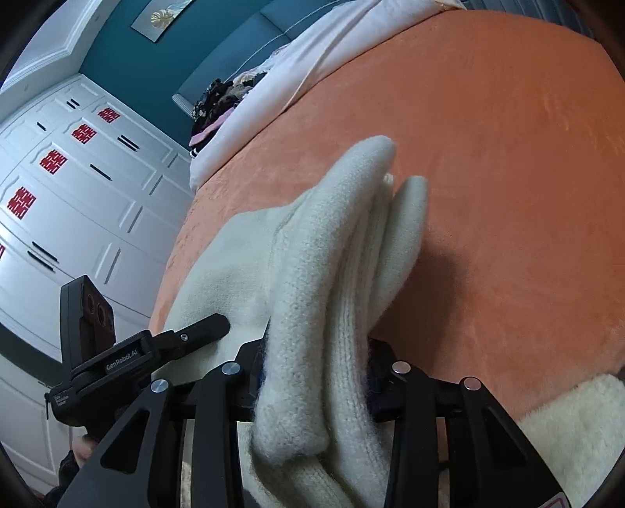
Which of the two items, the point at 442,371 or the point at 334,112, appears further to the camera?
the point at 334,112

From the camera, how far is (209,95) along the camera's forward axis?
1.04 metres

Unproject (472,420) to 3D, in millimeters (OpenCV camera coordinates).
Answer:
(48, 47, 51)

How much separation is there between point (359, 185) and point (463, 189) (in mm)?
176

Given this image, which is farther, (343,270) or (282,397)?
(343,270)

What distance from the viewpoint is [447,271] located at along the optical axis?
0.619 feet

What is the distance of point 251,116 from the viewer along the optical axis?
85.8cm

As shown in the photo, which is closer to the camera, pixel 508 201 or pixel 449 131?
pixel 508 201

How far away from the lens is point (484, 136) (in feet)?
0.70

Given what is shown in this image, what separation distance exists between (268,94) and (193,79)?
116.6 cm

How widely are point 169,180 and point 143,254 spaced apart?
0.76 m

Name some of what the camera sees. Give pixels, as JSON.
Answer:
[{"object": "fluffy white cloth", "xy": [566, 430]}]

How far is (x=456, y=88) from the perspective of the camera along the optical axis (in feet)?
0.92

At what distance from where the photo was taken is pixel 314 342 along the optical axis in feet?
0.27

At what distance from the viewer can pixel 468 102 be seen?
9.98 inches

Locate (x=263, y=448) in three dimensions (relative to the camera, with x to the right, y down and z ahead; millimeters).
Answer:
(-17, 61, 63)

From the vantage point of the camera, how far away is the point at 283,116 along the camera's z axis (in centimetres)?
80.2

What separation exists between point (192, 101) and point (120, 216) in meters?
1.06
